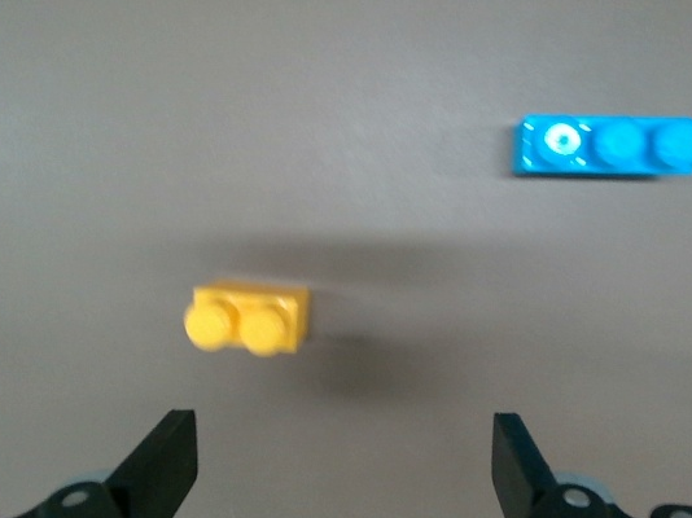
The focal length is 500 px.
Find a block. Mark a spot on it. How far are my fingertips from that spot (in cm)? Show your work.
Where the fingertips would meet: pixel (347, 423), depth ~ 16.4 cm
Block: pixel (617, 146), depth ~ 26.1 cm
Ahead = object depth - fingertip depth = 26.1 - 16.4 = 9.7 cm
Right of the fingertips ~ 13.5 cm
Down from the fingertips ~ -10.8 cm
Straight-line distance = sqrt(ahead**2 + right**2 + down**2) = sqrt(9.7**2 + 13.5**2 + (-10.8)**2) = 19.8 cm
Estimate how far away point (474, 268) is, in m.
0.32
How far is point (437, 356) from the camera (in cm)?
32.9
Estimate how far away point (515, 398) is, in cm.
32.9
